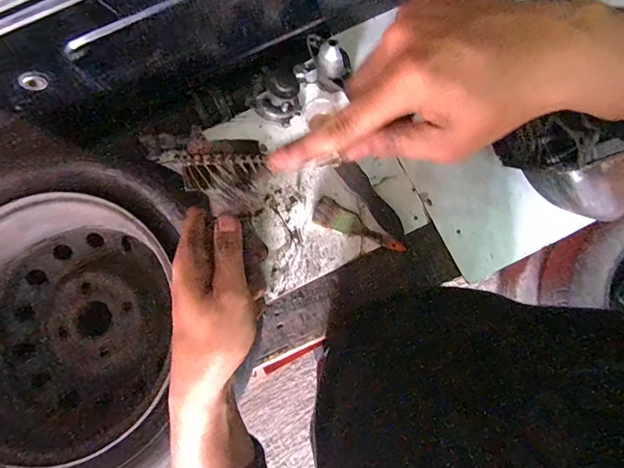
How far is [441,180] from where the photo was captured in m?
0.763

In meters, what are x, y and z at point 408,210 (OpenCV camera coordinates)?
(0.184, -0.044, 0.778)

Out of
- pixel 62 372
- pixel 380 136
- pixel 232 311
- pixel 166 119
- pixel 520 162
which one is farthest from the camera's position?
pixel 166 119

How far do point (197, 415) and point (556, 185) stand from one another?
1.978 ft

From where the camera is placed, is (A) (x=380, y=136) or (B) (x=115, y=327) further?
(B) (x=115, y=327)

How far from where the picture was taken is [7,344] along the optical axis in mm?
708

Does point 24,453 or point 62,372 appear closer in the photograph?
point 24,453

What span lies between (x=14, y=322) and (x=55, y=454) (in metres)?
0.221

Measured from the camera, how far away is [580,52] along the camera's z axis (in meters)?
0.208

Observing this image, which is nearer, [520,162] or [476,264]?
[520,162]

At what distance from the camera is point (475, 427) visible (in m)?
0.713

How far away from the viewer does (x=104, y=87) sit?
707 millimetres

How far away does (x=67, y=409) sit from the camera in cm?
69.0

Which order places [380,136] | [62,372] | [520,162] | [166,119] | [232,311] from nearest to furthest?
[380,136] → [232,311] → [520,162] → [62,372] → [166,119]

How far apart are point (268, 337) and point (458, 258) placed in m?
0.379

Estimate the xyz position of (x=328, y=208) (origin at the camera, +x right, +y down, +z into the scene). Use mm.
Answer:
(33, -48, 788)

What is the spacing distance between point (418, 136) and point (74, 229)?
725mm

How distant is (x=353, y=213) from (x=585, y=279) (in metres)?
0.581

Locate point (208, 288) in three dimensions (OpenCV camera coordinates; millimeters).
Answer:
(-68, 36, 287)

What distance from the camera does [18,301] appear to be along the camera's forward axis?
737mm

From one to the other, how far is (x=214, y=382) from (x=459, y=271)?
587 millimetres

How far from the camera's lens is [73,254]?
30.62 inches

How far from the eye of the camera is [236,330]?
0.944 feet
